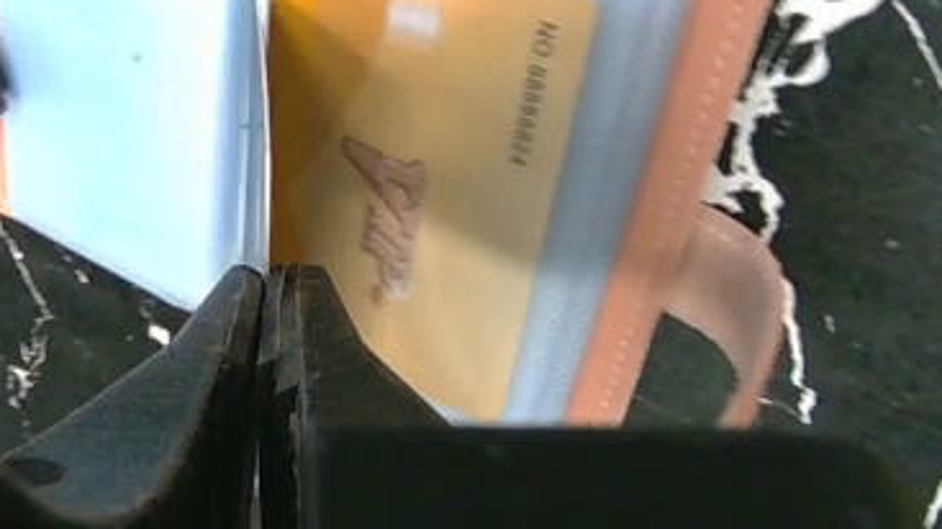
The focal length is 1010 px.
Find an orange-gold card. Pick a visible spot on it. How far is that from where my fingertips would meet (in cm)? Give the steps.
Where the fingertips would meet: pixel (267, 282), depth ≈ 14.9 cm
Orange-gold card: pixel (427, 70), depth ≈ 16.2 cm
Forward = object depth - fingertip depth = 16.2 - 14.9 = 1.3 cm
Right of the fingertips ≈ 2.5 cm
Down from the fingertips ≈ -3.2 cm
Distance = sqrt(forward^2 + right^2 + down^2) = sqrt(1.3^2 + 2.5^2 + (-3.2)^2) = 4.3 cm
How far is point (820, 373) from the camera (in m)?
0.163
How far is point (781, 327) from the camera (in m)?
0.163
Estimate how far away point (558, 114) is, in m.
0.155
